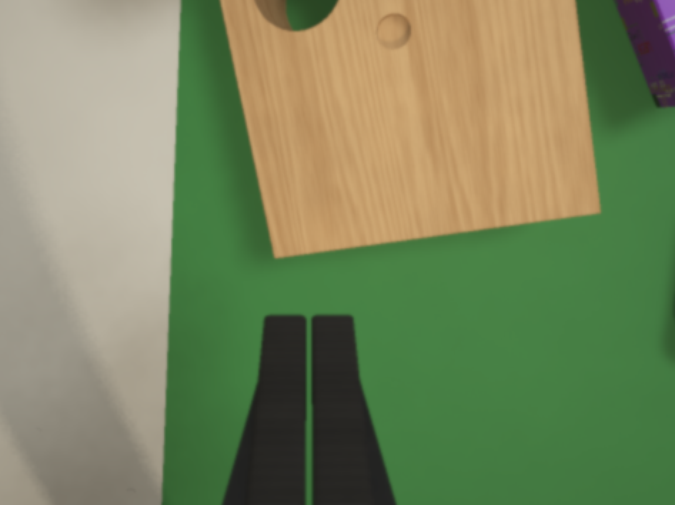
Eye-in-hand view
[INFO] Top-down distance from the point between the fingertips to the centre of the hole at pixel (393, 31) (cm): 8
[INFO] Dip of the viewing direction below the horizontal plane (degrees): 72
